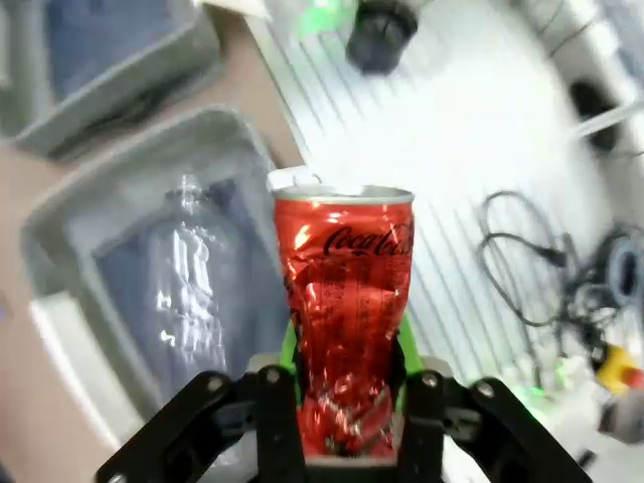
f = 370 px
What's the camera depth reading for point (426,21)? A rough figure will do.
50 cm
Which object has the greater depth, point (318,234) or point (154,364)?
point (154,364)
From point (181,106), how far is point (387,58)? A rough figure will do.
28 cm
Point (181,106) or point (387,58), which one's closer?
point (181,106)
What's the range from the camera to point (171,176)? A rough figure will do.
30 cm
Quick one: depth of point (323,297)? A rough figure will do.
11 cm
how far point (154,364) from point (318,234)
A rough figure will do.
29 cm
